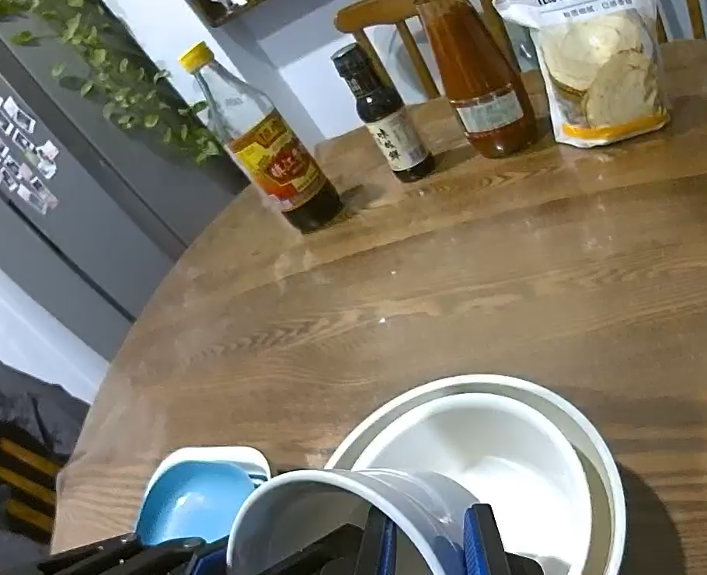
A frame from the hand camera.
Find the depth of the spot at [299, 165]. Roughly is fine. 49 centimeters
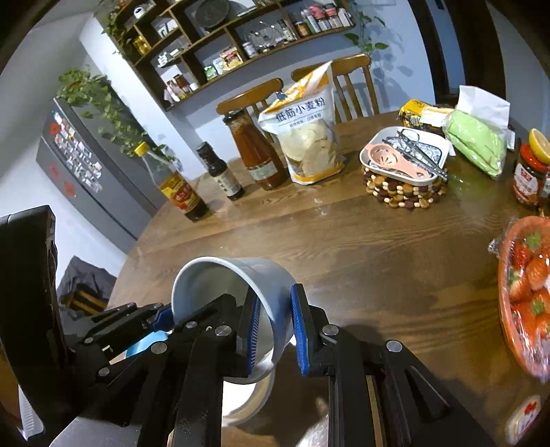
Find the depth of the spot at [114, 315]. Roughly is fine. 12 centimeters
